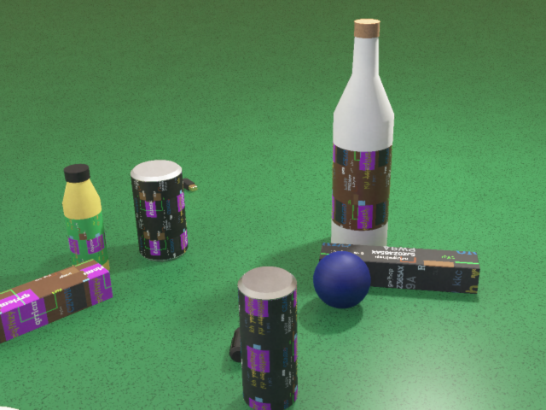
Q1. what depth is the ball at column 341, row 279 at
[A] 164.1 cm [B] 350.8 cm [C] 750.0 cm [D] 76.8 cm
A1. [D] 76.8 cm

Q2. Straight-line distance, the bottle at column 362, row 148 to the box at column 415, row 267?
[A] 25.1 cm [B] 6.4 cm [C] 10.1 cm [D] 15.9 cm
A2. [D] 15.9 cm

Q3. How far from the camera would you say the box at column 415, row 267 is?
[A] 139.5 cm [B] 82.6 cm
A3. [B] 82.6 cm

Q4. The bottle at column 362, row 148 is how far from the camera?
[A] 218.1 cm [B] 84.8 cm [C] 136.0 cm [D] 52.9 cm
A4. [B] 84.8 cm

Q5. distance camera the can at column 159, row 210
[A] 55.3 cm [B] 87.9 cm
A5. [B] 87.9 cm

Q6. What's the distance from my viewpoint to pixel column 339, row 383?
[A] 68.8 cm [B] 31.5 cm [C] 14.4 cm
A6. [A] 68.8 cm

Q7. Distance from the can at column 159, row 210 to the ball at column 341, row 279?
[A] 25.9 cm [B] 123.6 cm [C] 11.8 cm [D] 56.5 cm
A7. [A] 25.9 cm

